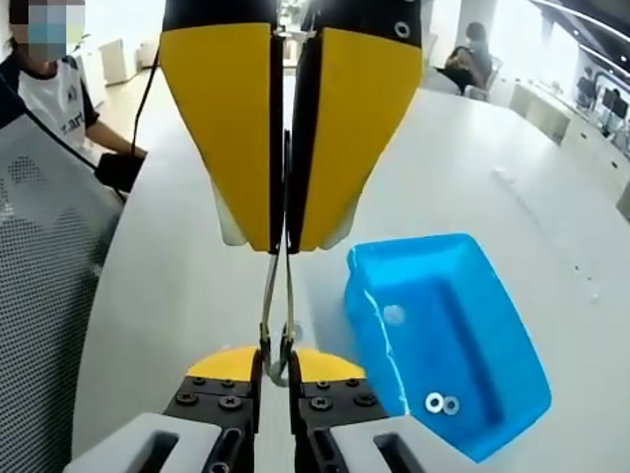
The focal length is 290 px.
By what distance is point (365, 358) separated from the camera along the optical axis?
186mm

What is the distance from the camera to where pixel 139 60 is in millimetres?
3082

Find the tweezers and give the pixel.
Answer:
(289,295)

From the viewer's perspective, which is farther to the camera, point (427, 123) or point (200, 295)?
point (427, 123)

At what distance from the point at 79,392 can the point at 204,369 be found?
0.525 ft

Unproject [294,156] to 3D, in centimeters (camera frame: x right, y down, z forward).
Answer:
(-0.4, -1.7, 5.8)

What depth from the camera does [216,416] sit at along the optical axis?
61 mm

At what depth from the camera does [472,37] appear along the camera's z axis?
1.675 meters

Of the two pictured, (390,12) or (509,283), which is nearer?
(390,12)

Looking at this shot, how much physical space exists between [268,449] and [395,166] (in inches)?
14.57

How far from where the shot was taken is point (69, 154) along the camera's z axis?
200mm

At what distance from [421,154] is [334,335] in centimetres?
34.3

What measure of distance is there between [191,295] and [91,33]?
460.4 cm

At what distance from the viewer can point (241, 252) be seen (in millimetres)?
253

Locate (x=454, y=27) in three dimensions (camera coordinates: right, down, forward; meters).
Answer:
(1.896, -2.571, 2.584)

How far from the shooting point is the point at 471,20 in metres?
2.484

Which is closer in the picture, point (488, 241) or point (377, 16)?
point (377, 16)

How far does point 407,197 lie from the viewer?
341mm
